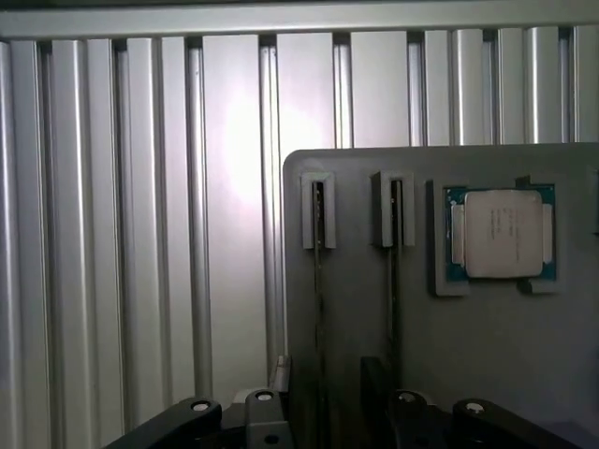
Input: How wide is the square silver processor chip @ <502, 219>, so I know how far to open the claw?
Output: Looks like 38 mm.
